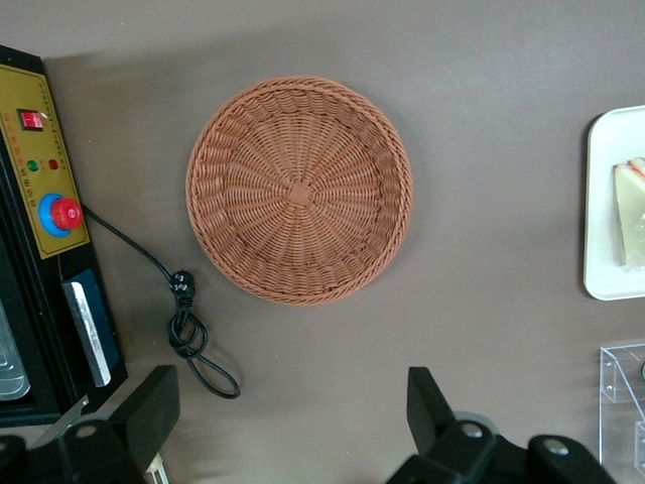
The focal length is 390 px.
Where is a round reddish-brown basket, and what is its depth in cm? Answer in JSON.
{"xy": [298, 178], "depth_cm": 53.5}
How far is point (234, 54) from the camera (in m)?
0.512
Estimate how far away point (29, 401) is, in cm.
49.9
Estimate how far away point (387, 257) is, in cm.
51.7
